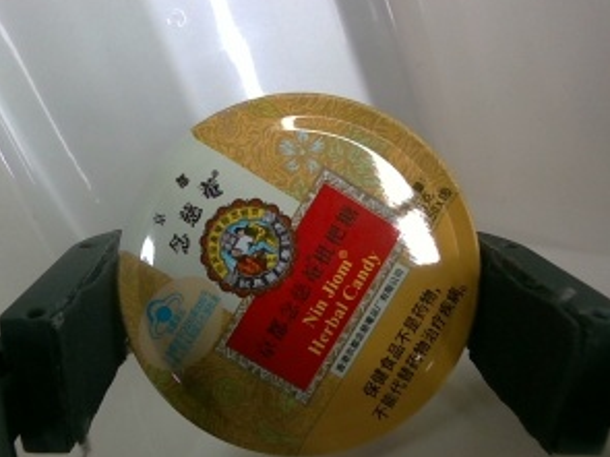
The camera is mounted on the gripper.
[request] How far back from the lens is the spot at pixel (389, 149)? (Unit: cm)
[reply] 7.4
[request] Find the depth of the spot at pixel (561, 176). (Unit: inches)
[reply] 8.2
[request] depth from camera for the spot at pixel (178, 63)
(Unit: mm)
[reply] 155
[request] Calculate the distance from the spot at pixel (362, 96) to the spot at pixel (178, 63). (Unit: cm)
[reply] 7.0
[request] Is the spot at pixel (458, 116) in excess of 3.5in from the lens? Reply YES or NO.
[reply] YES
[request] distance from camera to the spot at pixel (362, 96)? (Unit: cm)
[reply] 17.6
